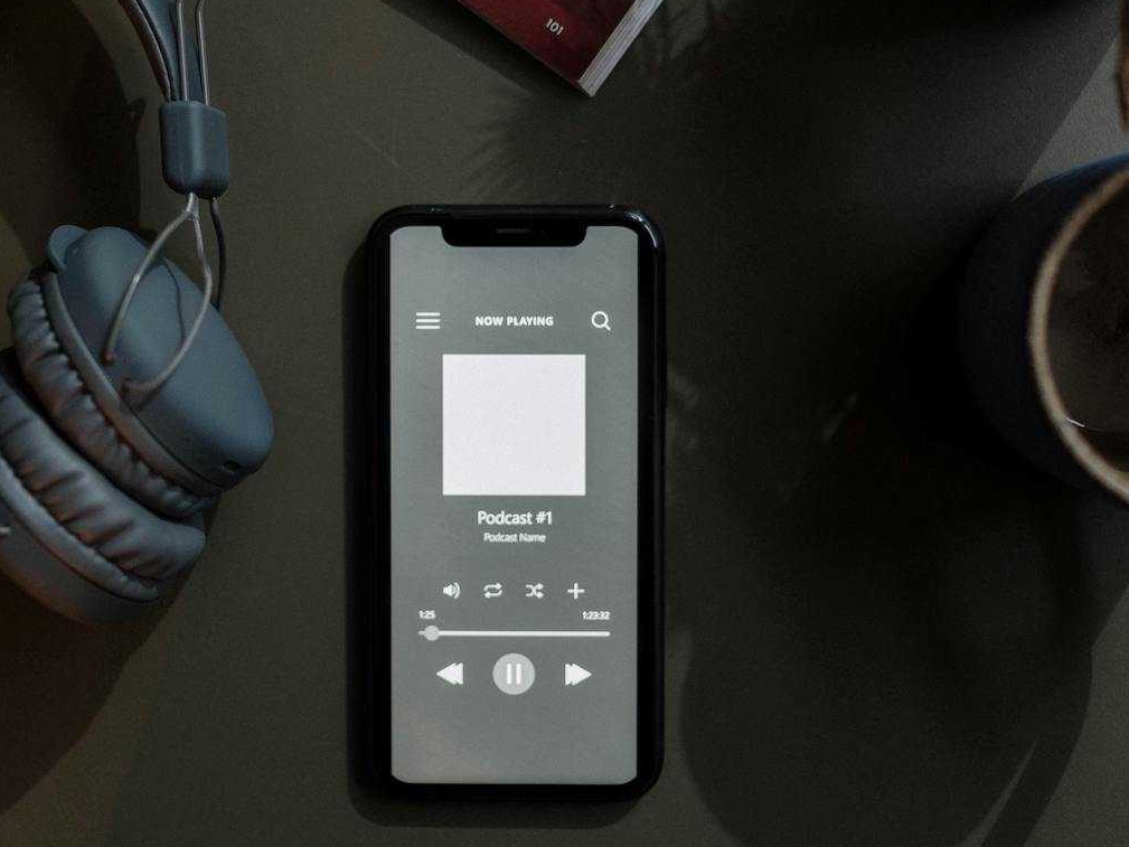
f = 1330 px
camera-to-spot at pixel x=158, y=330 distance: 0.294 metres
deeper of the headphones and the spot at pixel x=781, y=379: The spot at pixel x=781, y=379
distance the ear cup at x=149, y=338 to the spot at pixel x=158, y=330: 0.003 metres
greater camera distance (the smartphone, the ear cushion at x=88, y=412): The smartphone
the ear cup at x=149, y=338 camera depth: 0.292 metres
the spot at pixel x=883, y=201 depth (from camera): 0.344 metres
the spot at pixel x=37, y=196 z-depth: 0.350 metres
